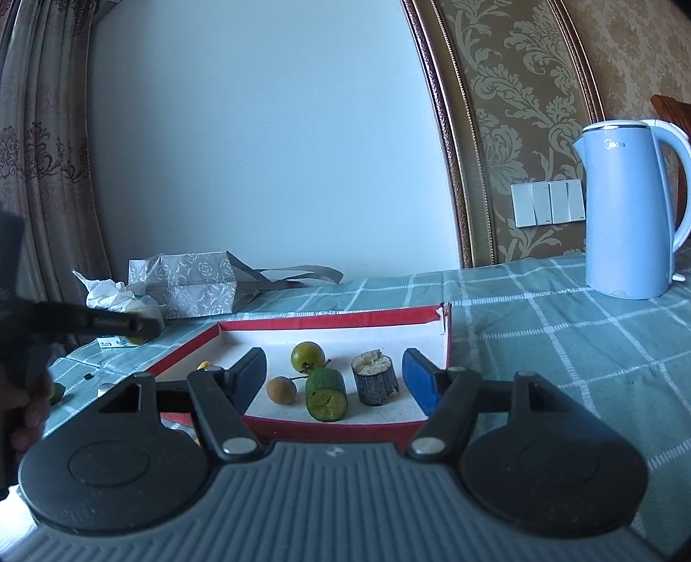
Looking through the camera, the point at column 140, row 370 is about 0.40m away.
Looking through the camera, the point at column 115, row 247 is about 1.07m away.
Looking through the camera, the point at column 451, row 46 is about 0.52m away.
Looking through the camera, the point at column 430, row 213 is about 0.73m away.
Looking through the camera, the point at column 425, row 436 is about 0.06m away.
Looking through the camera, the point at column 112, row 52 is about 0.87m away.
